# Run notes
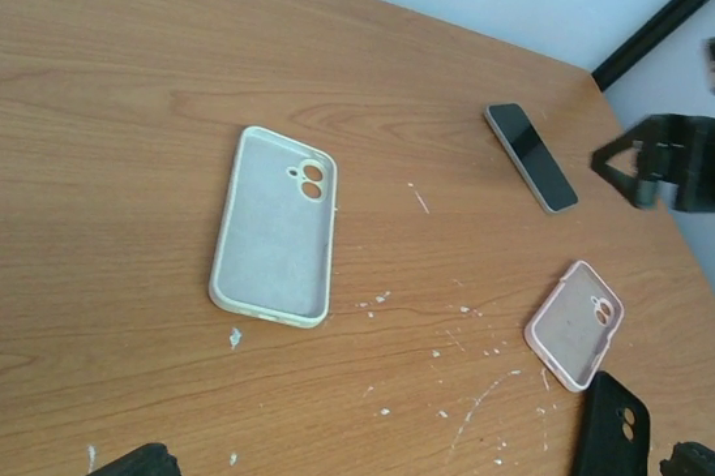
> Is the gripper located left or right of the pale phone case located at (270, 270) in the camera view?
right
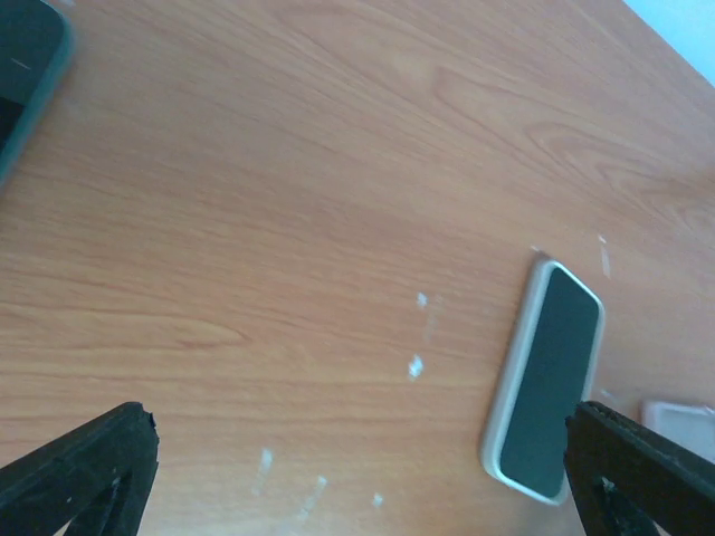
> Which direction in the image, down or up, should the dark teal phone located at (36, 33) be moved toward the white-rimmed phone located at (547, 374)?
down
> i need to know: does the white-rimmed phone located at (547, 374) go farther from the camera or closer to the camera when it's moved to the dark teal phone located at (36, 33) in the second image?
closer
